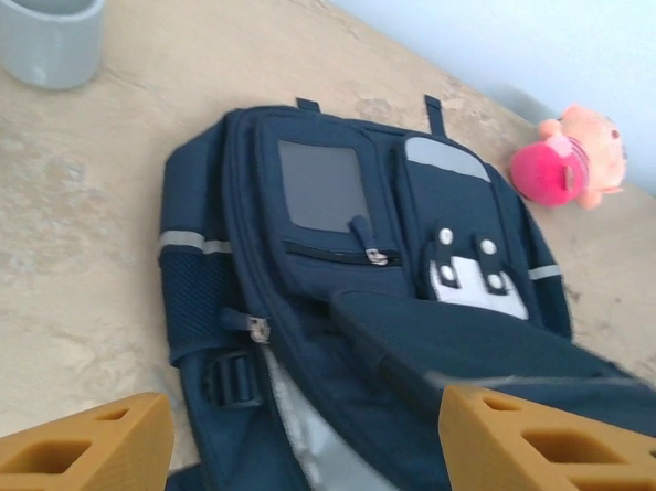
Relative to the gripper, the dark buckle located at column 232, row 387 is on the left.
To get to the spot where the backpack located at column 292, row 285 is, the dark buckle located at column 232, row 387 should go, by the camera's axes, 4 cm to the right, 6 cm up and 1 cm forward.
